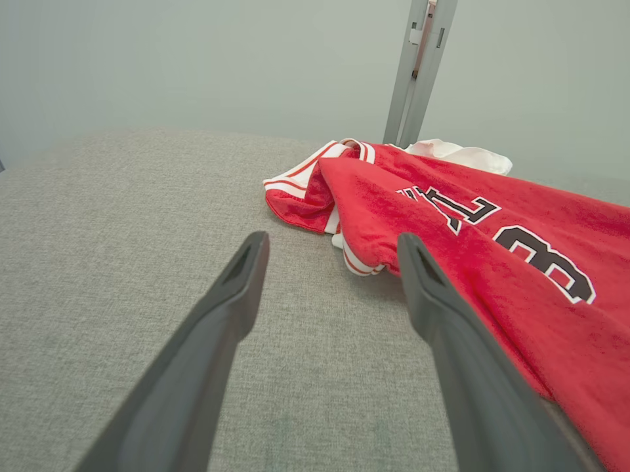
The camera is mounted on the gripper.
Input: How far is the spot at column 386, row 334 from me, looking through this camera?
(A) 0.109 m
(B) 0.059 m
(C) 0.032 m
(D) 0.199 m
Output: D
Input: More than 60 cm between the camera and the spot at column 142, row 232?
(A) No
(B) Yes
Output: A
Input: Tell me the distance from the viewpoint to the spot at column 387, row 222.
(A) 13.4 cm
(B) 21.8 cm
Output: B
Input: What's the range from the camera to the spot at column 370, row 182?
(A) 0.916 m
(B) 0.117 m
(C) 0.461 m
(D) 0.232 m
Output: D
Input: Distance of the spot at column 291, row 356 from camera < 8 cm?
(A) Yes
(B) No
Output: B
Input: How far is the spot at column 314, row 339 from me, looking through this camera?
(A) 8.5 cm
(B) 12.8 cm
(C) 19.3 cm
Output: C
